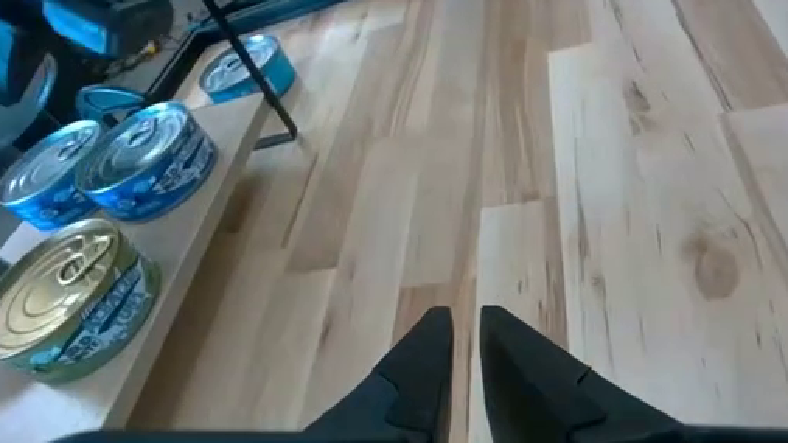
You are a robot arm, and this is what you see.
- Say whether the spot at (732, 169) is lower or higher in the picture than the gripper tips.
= higher
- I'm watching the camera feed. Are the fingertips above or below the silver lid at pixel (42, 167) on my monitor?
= below
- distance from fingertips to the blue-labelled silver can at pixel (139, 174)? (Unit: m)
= 0.276
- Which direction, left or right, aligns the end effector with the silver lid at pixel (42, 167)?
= left
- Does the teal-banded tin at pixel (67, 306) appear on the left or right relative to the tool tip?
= left
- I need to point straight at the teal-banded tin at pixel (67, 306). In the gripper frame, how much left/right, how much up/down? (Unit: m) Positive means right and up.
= -0.184, -0.056
